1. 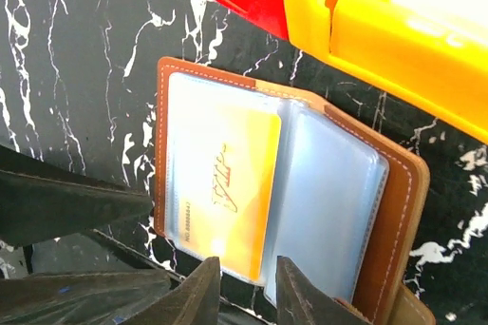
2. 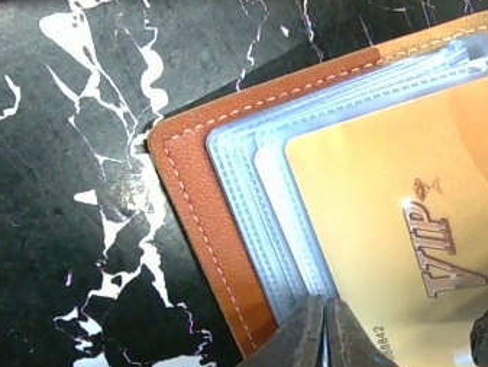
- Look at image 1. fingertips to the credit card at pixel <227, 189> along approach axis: 0.045 m.
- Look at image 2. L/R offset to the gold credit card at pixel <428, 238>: Right by 0.026 m.
